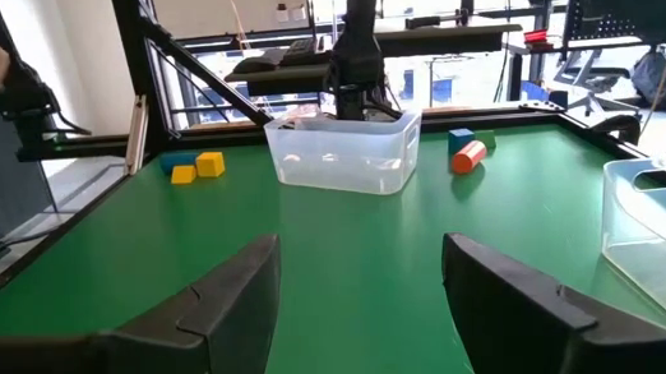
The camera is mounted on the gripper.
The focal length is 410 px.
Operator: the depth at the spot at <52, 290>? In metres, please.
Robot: 0.394
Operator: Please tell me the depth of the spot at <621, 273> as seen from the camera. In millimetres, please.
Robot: 361
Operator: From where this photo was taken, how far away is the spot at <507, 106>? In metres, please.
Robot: 0.799
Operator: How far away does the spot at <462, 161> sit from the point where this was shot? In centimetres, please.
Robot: 56.9
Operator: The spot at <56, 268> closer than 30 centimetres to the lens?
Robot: no
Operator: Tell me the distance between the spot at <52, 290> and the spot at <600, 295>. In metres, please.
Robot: 0.487
